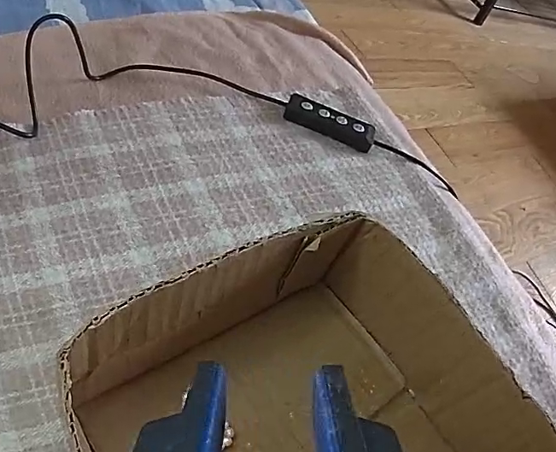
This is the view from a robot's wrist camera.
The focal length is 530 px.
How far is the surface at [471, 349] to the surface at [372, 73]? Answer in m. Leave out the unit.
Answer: 0.975
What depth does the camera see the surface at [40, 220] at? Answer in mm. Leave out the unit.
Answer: 272
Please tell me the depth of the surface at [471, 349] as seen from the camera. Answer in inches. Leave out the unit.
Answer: 9.3
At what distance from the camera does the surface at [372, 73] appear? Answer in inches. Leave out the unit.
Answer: 44.1
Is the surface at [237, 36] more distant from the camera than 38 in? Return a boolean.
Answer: False
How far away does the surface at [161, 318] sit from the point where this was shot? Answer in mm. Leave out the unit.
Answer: 212
